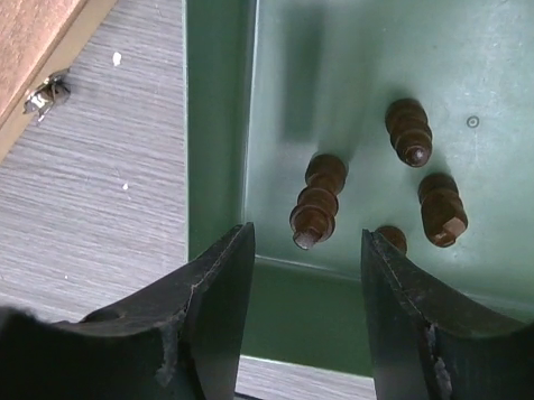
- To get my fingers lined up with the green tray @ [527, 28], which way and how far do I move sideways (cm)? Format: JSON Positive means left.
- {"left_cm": -8.1}
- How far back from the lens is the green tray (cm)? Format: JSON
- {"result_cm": 15.9}
